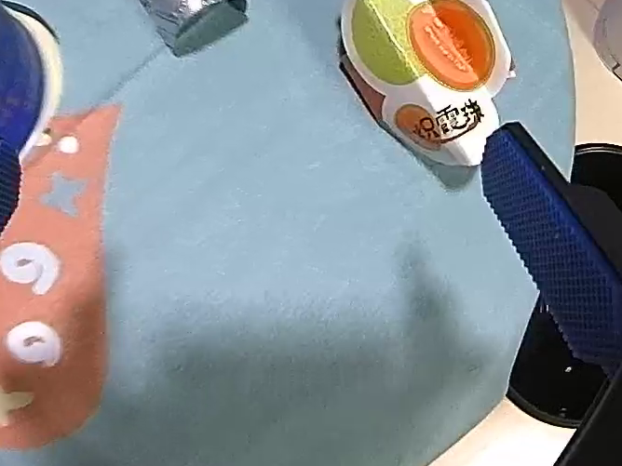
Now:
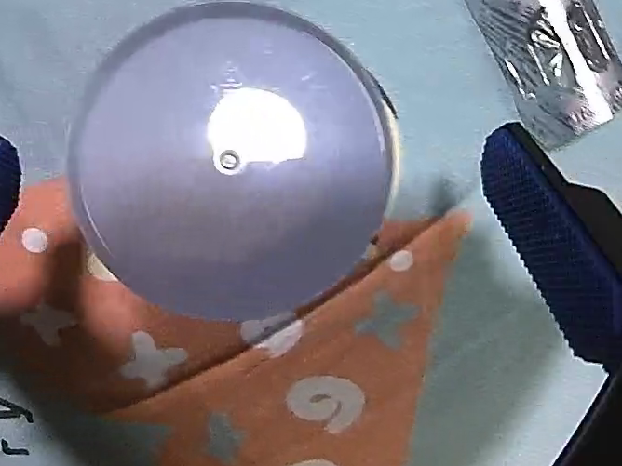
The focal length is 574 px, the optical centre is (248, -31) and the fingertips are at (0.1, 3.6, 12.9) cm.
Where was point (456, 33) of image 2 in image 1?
out of view
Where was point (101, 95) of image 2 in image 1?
out of view
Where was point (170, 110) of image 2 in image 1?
out of view
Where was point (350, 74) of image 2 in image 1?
out of view
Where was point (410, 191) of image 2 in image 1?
[70, 91]
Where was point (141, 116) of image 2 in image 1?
out of view
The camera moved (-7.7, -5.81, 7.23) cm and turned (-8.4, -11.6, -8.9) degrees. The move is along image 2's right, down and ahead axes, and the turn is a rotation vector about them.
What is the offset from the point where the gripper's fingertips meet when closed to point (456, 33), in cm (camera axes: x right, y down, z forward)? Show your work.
Same point in image 1: out of view, so can't triangulate
Depth ~ 17.6 cm
Right of the camera ~ 6.7 cm
Down from the camera ~ 2.1 cm
From the fingertips = (right, down, depth) - fingertips = (6.7, 2.1, 17.6) - (0.1, 3.6, 12.9) = (6.6, -1.5, 4.7) cm
Between the fingers? no
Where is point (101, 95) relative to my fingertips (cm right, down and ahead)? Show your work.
Same point in image 1: out of view, so can't triangulate
Depth ~ 12.6 cm
Right of the camera ~ -3.4 cm
Down from the camera ~ 2.9 cm
From the fingertips = (right, down, depth) - fingertips = (-3.4, 2.9, 12.6) - (0.1, 3.6, 12.9) = (-3.5, -0.7, -0.3) cm
Between the fingers? maybe
